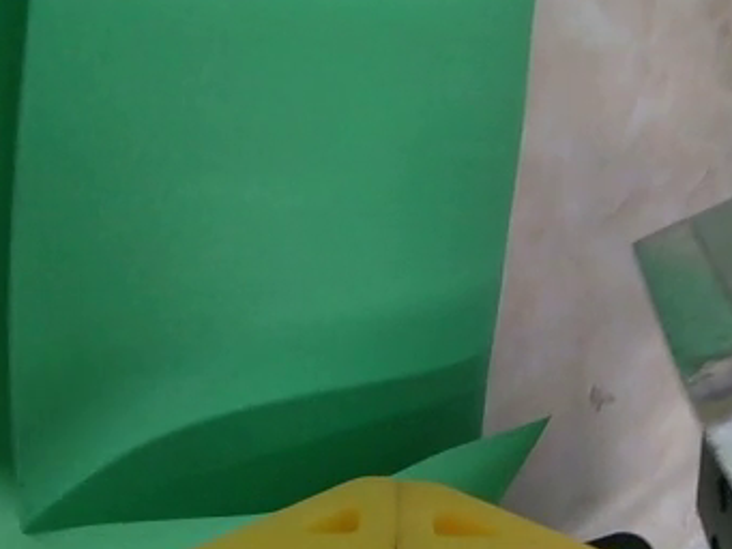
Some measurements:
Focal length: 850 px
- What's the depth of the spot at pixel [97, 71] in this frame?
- 10.2 cm
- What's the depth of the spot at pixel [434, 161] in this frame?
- 14.5 cm
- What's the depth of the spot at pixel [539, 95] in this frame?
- 16.7 cm
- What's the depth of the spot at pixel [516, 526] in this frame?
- 8.0 cm
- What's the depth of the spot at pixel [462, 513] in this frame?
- 8.3 cm
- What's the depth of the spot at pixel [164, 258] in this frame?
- 11.5 cm
